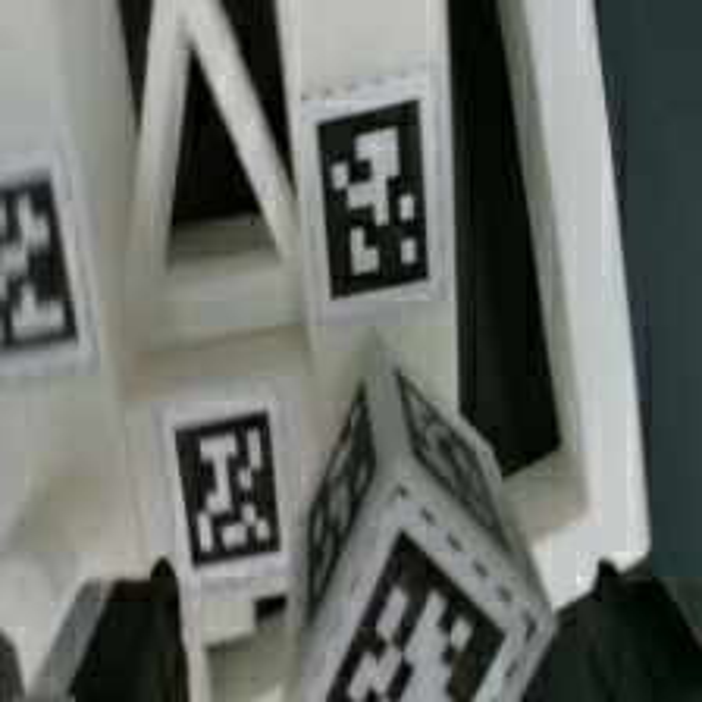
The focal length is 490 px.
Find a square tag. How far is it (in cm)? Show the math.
Position in the image: (371, 148)
Endpoints: (310, 200), (438, 191)
Span in pixels = sqrt((438 - 310)^2 + (200 - 191)^2) = 128 px
True span: about 2.5 cm
Depth = focal length * true span / span in pixels = 490 * 2.5 / 128 = 9.6 cm
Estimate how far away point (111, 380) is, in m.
0.101
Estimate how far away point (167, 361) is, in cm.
10.6
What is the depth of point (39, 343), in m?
0.099
